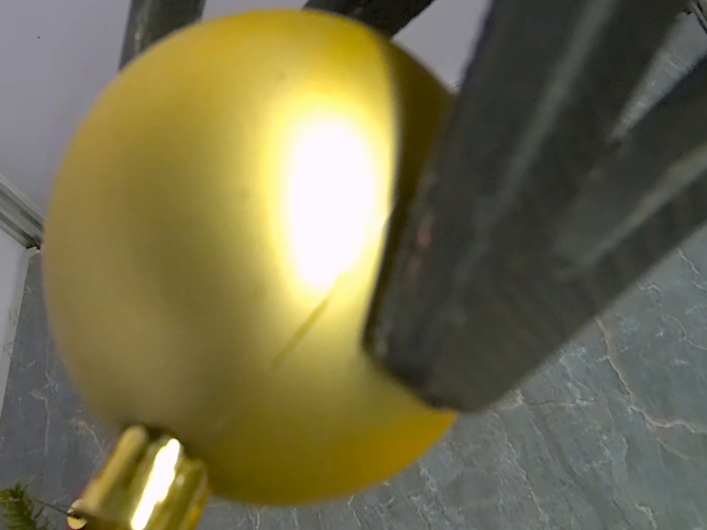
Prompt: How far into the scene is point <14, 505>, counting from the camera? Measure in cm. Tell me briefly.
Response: The camera sees point <14, 505> at a depth of 18.9 centimetres.

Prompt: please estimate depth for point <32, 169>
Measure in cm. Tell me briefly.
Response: Measured from the camera, point <32, 169> is 65.4 centimetres away.

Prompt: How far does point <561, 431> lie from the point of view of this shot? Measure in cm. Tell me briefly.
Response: The camera is separated from point <561, 431> by 43.4 centimetres.

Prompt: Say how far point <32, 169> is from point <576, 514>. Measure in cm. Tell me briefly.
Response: distance from point <32, 169> to point <576, 514> is roughly 62.3 centimetres

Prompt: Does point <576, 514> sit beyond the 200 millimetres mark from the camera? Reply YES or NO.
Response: YES.

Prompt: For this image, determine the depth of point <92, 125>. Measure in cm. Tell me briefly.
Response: The distance from the camera to point <92, 125> is 6.8 centimetres.

